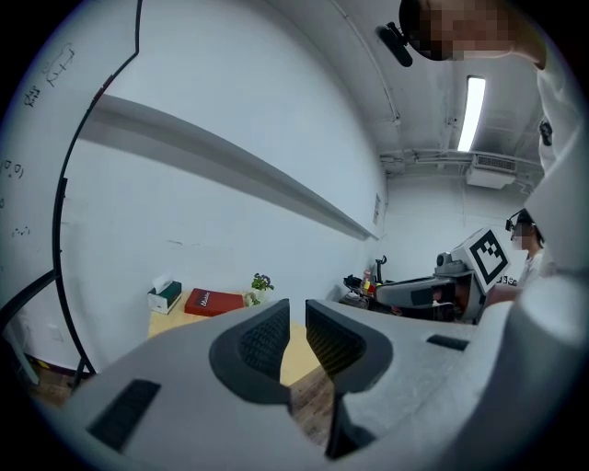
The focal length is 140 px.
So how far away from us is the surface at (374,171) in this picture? 2.05 m
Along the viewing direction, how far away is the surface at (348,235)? 1.80 m
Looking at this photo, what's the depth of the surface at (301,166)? 0.83 m
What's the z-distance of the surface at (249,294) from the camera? 0.65 m
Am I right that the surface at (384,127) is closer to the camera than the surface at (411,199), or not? yes
